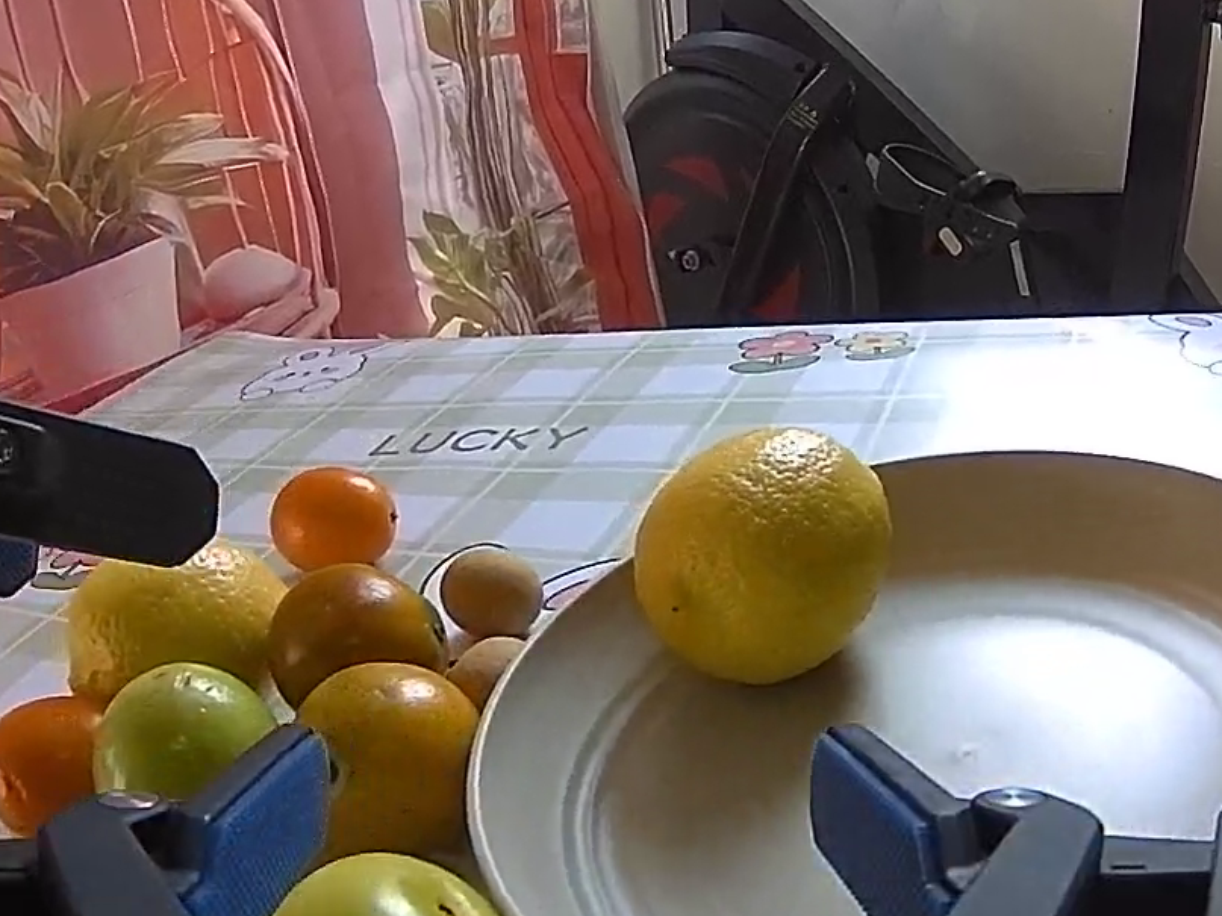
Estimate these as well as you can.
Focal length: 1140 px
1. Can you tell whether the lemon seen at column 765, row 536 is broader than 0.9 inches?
Yep.
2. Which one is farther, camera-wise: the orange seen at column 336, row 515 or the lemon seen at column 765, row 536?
The orange.
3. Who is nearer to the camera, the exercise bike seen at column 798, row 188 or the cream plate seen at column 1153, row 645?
The cream plate.
